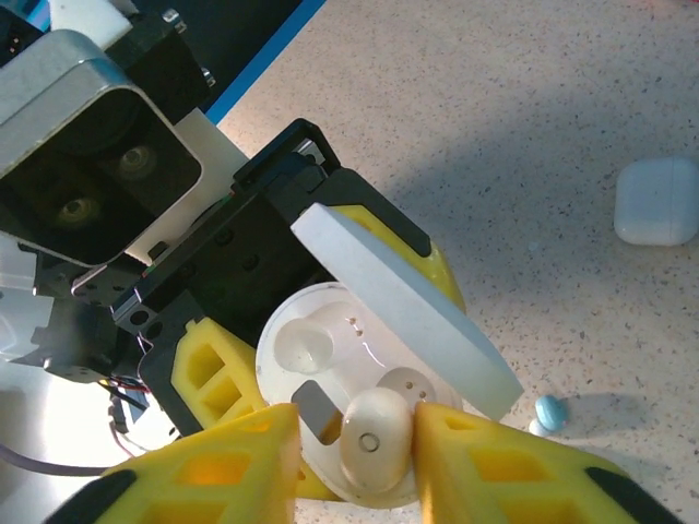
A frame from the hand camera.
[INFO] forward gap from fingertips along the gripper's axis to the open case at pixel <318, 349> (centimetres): 2.1
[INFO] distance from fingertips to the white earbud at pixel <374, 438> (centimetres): 0.7
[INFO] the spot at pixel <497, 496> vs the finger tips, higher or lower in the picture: lower
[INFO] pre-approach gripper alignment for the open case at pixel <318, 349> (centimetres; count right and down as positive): [-1.0, -0.4]
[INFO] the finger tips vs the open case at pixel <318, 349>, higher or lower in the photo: lower
